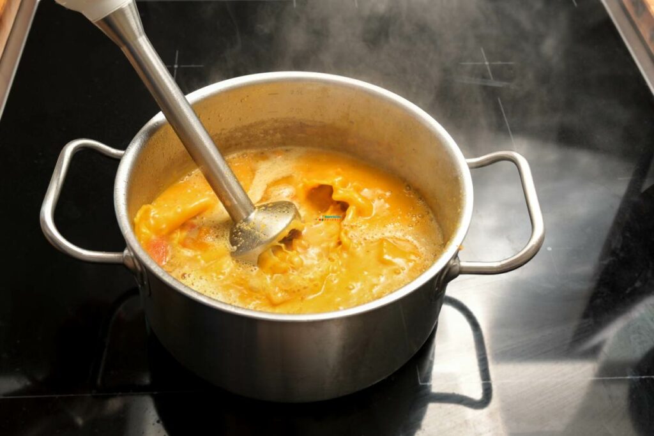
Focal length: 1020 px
- Judging by the image, how wide do you think the pot handle seen at (54, 198) is?
- 7.8 cm
